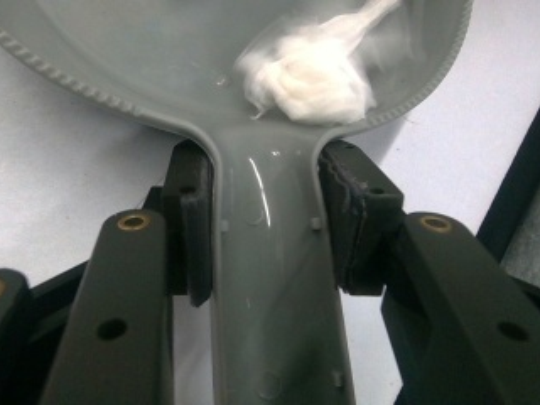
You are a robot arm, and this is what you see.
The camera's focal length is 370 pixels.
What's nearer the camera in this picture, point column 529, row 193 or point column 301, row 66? point column 301, row 66
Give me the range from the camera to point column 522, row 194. 0.23 metres
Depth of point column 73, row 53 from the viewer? 0.10 metres
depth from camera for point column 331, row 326 0.08 metres
